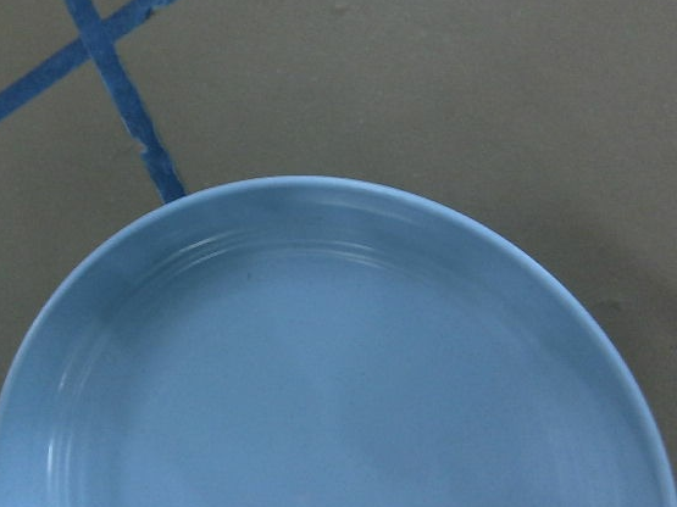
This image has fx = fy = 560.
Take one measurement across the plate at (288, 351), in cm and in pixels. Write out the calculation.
Actual size ≈ 17.7 cm
Opposite edges: (9, 373), (630, 373)
Apparent size = 630 - 9 = 621 px
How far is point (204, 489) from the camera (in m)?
0.19
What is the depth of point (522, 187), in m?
0.17
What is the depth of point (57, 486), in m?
0.19
